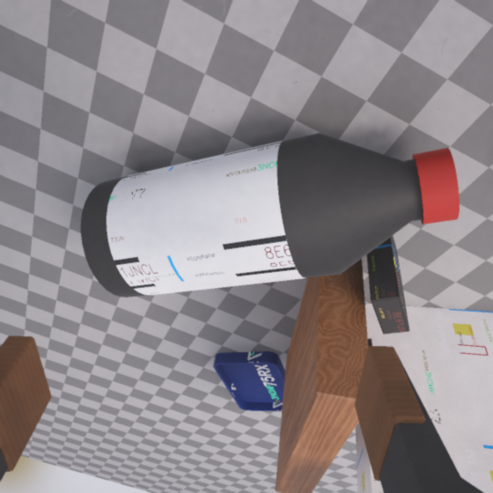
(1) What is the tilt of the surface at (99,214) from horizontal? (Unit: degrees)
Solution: 63°
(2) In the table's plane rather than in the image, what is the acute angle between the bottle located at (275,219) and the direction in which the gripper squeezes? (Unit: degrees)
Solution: 20°
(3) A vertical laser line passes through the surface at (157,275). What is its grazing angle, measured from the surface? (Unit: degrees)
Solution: 90°
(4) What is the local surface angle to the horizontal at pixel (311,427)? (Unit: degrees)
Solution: 0°
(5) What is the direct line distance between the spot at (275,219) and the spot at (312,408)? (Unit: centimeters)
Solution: 8 cm
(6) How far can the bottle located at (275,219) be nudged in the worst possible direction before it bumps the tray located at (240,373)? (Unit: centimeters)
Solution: 14 cm
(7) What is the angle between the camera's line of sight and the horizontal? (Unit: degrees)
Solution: 45°
